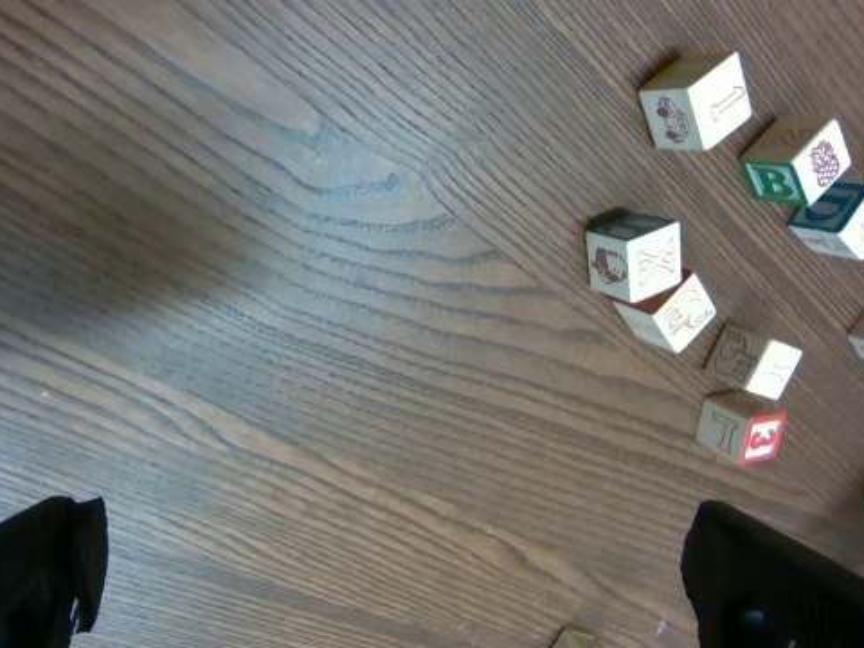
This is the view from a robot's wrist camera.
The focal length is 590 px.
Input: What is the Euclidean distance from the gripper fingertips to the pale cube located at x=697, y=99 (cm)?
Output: The fingertips are 24.6 centimetres from the pale cube located at x=697, y=99.
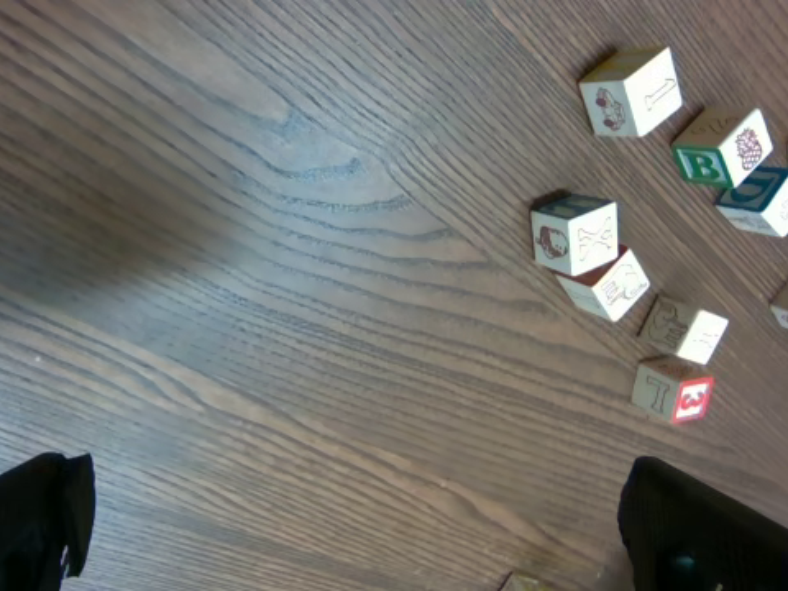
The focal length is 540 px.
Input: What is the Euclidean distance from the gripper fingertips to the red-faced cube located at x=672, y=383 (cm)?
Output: The fingertips are 31.4 centimetres from the red-faced cube located at x=672, y=383.
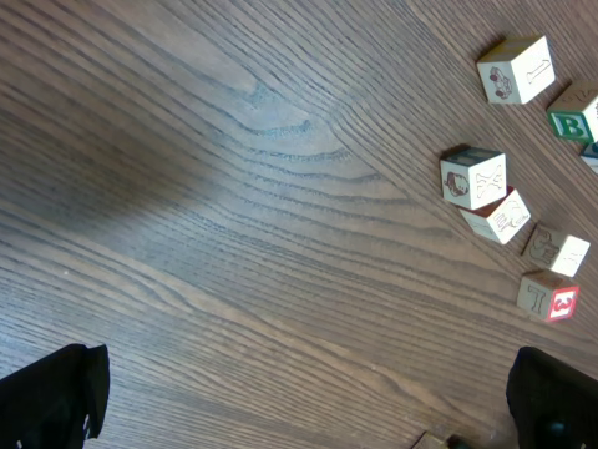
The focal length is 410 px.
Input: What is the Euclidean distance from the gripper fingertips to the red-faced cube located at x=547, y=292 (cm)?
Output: The fingertips are 31.5 centimetres from the red-faced cube located at x=547, y=292.
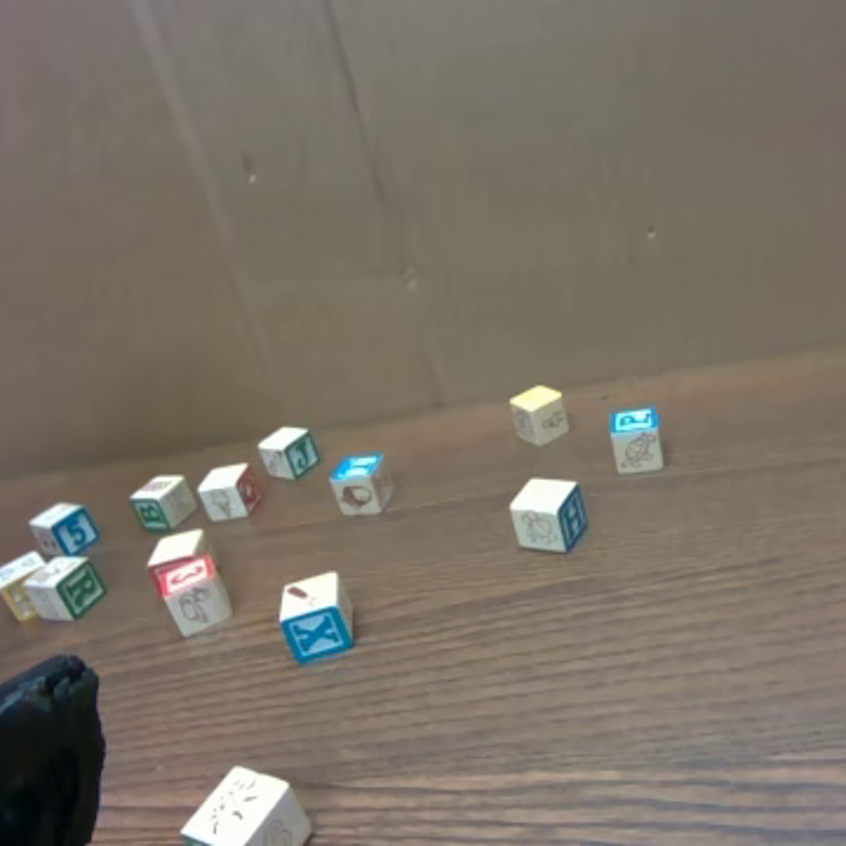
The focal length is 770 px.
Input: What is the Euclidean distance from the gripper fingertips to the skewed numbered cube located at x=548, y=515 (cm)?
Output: The fingertips are 33.0 centimetres from the skewed numbered cube located at x=548, y=515.
